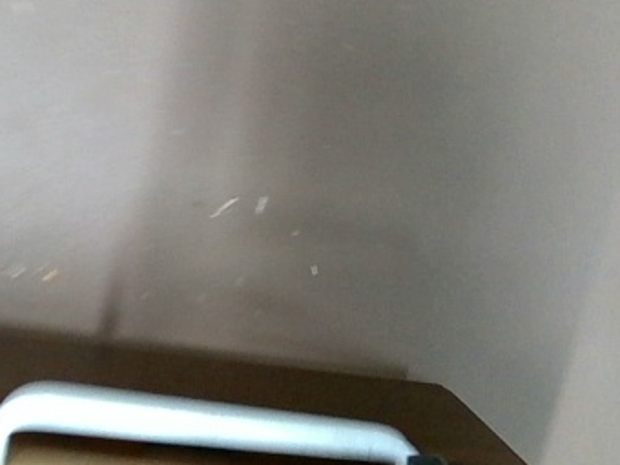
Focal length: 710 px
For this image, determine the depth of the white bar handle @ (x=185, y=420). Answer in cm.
25.9 cm.

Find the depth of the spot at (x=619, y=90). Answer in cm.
43.9 cm.

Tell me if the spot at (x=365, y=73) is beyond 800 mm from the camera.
No.

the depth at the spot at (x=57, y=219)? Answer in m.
0.375 m.

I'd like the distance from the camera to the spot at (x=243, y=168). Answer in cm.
39.5 cm.

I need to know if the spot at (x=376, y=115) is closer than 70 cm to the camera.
Yes.

